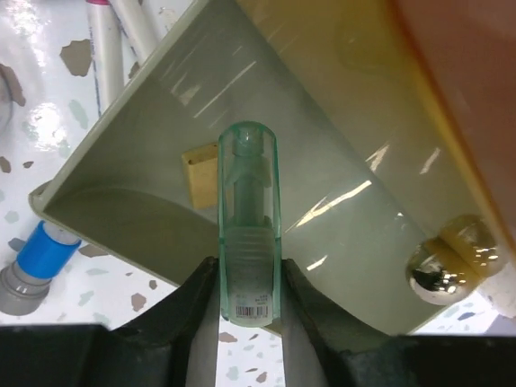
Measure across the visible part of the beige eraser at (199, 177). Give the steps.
Physical span: about 3.4 cm
Opposite edges: (199, 147), (199, 209)
Apparent span = 209 - 147 = 62 px
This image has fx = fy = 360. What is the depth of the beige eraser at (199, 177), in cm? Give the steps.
Depth = focal length * physical span / apparent span = 360 * 3.4 / 62 = 19.7 cm
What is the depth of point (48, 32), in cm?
17.0
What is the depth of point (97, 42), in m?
0.17
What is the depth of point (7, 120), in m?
0.18
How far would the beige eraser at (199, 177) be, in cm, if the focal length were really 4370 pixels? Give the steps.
Depth = focal length * physical span / apparent span = 4370 * 3.4 / 62 = 239.6 cm
